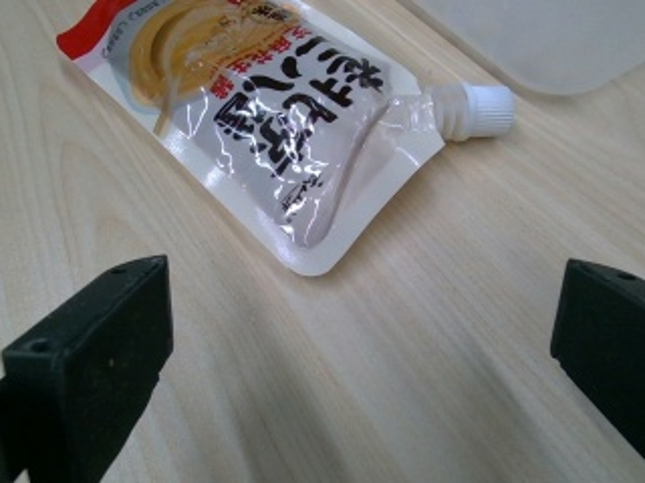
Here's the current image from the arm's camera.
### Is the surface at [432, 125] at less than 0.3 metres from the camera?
yes

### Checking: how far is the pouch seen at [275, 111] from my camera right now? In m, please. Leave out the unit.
0.147

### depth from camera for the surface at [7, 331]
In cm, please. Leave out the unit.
13.2

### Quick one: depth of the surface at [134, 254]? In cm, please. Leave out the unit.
14.3

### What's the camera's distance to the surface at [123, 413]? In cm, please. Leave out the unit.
7.2

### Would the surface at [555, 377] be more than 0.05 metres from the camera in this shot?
yes

